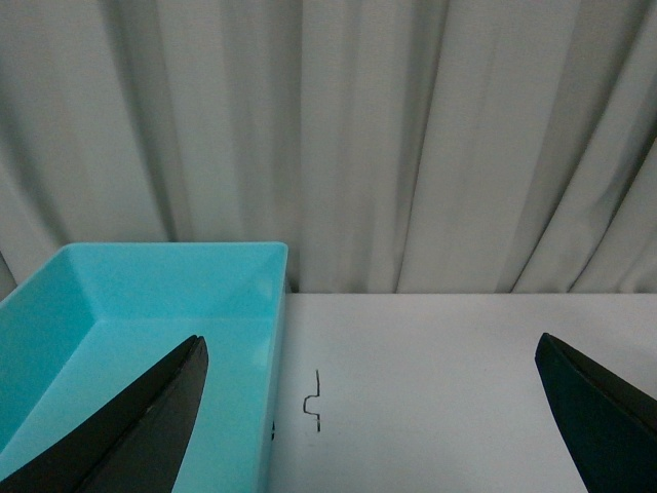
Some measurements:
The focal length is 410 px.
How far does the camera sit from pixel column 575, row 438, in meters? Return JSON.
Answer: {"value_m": 0.087}
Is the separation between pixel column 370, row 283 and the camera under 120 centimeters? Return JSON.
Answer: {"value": true}
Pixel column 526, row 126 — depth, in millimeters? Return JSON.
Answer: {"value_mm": 406}
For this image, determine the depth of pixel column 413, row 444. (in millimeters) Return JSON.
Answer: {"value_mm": 362}
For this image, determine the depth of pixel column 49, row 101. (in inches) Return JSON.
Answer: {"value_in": 15.5}
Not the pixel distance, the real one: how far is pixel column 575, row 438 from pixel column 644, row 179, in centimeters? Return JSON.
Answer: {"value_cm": 47.4}
